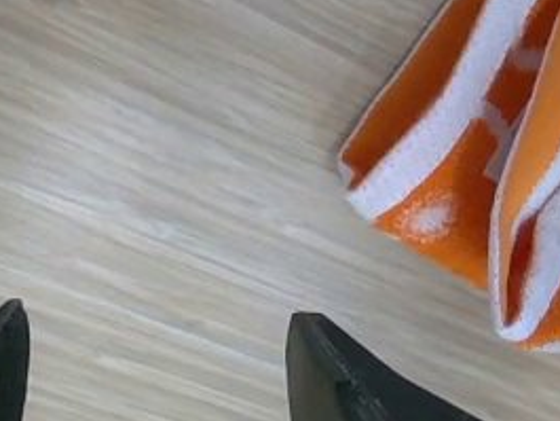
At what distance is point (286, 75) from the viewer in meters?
0.245

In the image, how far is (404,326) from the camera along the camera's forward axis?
29.3 cm

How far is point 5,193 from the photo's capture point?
0.241 meters

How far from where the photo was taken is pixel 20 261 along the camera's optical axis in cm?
25.1

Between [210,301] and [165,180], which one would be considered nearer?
[165,180]

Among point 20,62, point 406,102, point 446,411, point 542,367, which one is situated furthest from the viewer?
point 542,367

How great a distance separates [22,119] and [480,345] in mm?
177

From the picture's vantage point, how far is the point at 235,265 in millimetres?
268

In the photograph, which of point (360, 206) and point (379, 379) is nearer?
point (379, 379)

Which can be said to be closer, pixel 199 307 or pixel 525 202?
pixel 525 202

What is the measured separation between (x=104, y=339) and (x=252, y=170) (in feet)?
0.245

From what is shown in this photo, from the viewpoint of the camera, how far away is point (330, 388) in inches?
4.34

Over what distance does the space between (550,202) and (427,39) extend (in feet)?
0.190

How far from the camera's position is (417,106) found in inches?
9.71

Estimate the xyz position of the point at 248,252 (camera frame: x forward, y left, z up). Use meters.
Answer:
(0.267, 0.011, -0.014)

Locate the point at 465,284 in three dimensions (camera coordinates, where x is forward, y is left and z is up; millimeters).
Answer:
(291, -62, -25)

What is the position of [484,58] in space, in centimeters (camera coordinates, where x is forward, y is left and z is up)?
(23.9, -5.6, 4.2)

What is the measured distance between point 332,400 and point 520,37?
0.533 ft

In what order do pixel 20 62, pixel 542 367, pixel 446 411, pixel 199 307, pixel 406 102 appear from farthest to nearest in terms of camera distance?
pixel 542 367 → pixel 199 307 → pixel 406 102 → pixel 20 62 → pixel 446 411

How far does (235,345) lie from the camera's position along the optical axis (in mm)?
281

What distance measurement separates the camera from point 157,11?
229 millimetres

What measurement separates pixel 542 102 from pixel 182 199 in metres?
0.106
